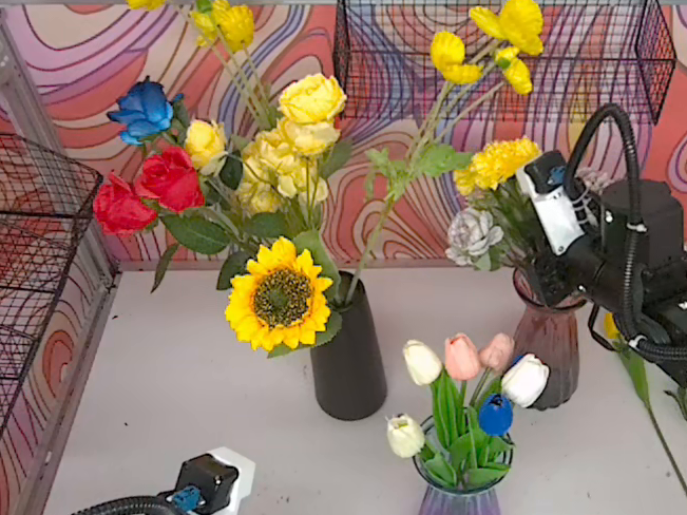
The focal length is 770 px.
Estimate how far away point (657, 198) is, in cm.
63.5
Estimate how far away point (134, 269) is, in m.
1.248
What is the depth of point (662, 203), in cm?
62.5
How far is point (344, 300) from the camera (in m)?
0.932
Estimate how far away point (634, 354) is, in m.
0.642
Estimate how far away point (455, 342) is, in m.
0.729
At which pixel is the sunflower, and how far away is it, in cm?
(277, 304), 66.7 cm
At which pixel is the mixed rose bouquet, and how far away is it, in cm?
(207, 192), 70.8 cm
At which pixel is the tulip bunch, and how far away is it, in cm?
(474, 390), 77.8 cm
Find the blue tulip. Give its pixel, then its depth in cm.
(498, 412), 67.6 cm
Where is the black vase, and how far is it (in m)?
(349, 366), 0.986 m
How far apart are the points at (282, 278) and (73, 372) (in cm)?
64.8
